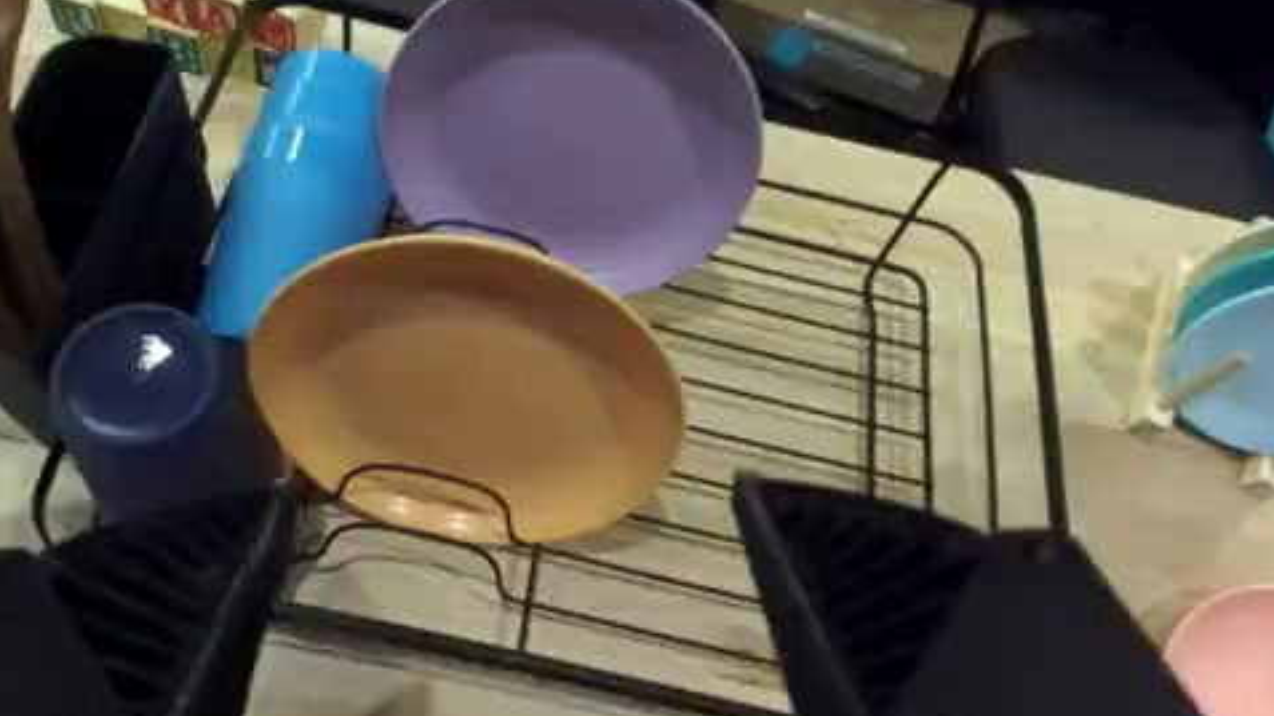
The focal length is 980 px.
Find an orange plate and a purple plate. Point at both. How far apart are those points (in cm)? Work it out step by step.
Orange plate: at (455, 362), depth: about 39.7 cm
Purple plate: at (570, 102), depth: about 45.2 cm
Offset in the image plane: about 13.3 cm
Depth offset = 45.2 - 39.7 = 5.5 cm
Straight-line distance = sqrt(offset in the image plane^2 + depth offset^2) = sqrt(13.3^2 + 5.5^2) = 14.4 cm
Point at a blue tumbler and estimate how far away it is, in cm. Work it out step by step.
Position in the image: (308, 196)
Edges: (236, 178), (380, 227)
Size in pixels = sqrt((380 - 236)^2 + (227 - 178)^2) = 152 px
Real size: about 6.9 cm
Distance from the camera = focal length * real size / size in pixels = 980 * 6.9 / 152 = 44.5 cm
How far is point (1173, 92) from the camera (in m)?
1.31
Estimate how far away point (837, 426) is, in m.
0.52
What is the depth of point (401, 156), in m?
0.47
